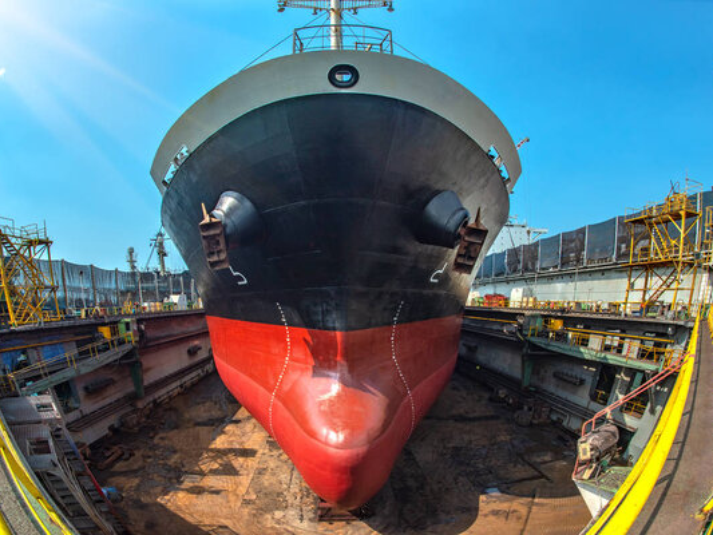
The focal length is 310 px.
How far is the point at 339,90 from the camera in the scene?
13.9ft

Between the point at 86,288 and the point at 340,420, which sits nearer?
the point at 340,420

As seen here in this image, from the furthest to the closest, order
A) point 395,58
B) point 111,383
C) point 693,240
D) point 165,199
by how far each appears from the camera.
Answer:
1. point 693,240
2. point 111,383
3. point 165,199
4. point 395,58

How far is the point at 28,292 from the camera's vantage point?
11.7 meters

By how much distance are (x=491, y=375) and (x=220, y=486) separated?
9.46 m

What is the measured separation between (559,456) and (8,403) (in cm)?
1131

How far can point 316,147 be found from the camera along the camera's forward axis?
14.4ft

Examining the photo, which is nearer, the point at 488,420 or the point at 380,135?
the point at 380,135

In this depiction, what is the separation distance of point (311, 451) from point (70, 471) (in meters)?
3.78

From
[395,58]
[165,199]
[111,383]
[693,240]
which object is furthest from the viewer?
[693,240]

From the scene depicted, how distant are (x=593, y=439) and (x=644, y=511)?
3.58m

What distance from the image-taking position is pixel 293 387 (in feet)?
18.7

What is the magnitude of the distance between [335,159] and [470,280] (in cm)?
584

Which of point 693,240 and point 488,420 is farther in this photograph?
point 693,240

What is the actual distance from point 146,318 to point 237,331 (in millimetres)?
5444

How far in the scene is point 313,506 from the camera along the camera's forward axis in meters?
5.63

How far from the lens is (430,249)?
231 inches

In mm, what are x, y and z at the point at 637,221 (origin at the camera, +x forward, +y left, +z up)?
(9737, -8434, 1409)

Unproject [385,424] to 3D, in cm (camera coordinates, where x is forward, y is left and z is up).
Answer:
(512, -47, -258)

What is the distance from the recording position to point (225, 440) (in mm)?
7714

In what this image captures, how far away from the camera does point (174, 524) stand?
516cm

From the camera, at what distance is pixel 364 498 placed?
490 centimetres

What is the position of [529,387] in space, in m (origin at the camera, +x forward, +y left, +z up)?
(10.20, -5.50, -3.82)
